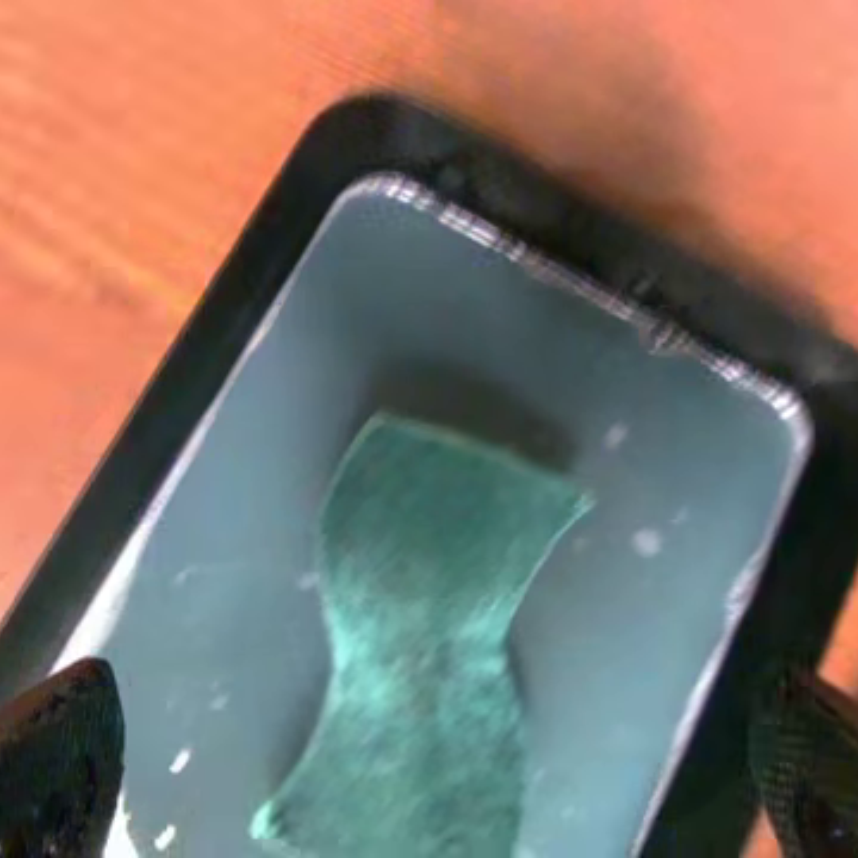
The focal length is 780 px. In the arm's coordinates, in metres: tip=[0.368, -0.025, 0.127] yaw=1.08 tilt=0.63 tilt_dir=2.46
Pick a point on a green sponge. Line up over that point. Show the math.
Green sponge: pixel (423, 630)
Spot straight below the gripper: (376, 627)
Offset right in the image ≈ 0.012 m
Offset up in the image ≈ -0.001 m
Image right, in the arm's axes = (cos(yaw), sin(yaw)) = (cos(1.08), sin(1.08)) = (0.471, 0.882)
Image up, in the arm's axes = (-sin(yaw), cos(yaw)) = (-0.882, 0.471)
Move = offset right × image right + offset up × image up = 0.012 × (0.471, 0.882) + (-0.001) × (-0.882, 0.471) = (0.007, 0.010) m
New position = tip + move = (0.368, -0.025) + (0.007, 0.010) = (0.375, -0.015) m
Length of the move = √(0.007² + 0.010²) = 0.012 m
Already lined up (within 0.02 m)? 0.012 < 0.02, so yes
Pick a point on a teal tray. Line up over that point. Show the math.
Teal tray: pixel (270, 313)
Spot straight below the gripper: (376, 627)
Offset right in the image ≈ -0.033 m
Offset up in the image ≈ 0.089 m
Image right, in the arm's axes = (cos(yaw), sin(yaw)) = (cos(1.08), sin(1.08)) = (0.471, 0.882)
Image up, in the arm's axes = (-sin(yaw), cos(yaw)) = (-0.882, 0.471)
Move = offset right × image right + offset up × image up = -0.033 × (0.471, 0.882) + 0.089 × (-0.882, 0.471) = (-0.094, 0.013) m
New position = tip + move = (0.368, -0.025) + (-0.094, 0.013) = (0.274, -0.012) m
Length of the move = √((-0.094)² + 0.013²) = 0.095 m
Already lined up (within 0.02 m)? 0.095 ≥ 0.02, so no
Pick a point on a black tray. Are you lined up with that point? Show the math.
Black tray: pixel (296, 244)
Spot straight below the gripper: (376, 627)
Offset right in the image ≈ -0.026 m
Offset up in the image ≈ 0.110 m
Image right, in the arm's axes = (cos(yaw), sin(yaw)) = (cos(1.08), sin(1.08)) = (0.471, 0.882)
Image up, in the arm's axes = (-sin(yaw), cos(yaw)) = (-0.882, 0.471)
Move = offset right × image right + offset up × image up = -0.026 × (0.471, 0.882) + 0.110 × (-0.882, 0.471) = (-0.109, 0.029) m
New position = tip + move = (0.368, -0.025) + (-0.109, 0.029) = (0.259, 0.004) m
Length of the move = √((-0.109)² + 0.029²) = 0.113 m
Lined up (within 0.02 m)? 0.113 ≥ 0.02, so no
